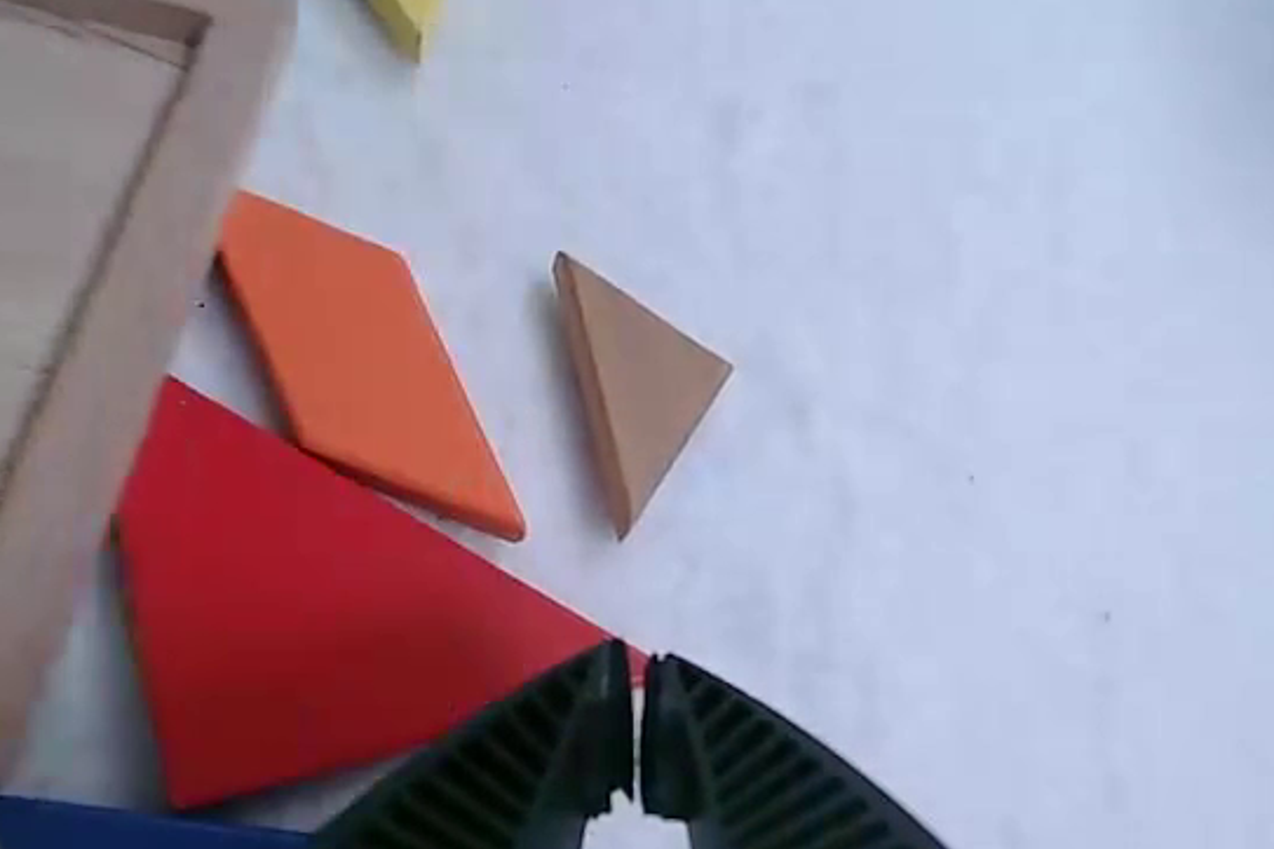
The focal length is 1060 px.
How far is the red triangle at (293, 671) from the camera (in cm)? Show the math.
Real size ≈ 4.3 cm
Edges: (219, 802), (390, 503)
Size in pixels = √((390 - 219)² + (802 - 503)²) = 344 px
Depth = focal length · real size / size in pixels = 1060 · 4.3 / 344 = 13.2 cm
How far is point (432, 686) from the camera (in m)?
0.14
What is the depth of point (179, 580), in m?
0.14
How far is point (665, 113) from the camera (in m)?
0.18
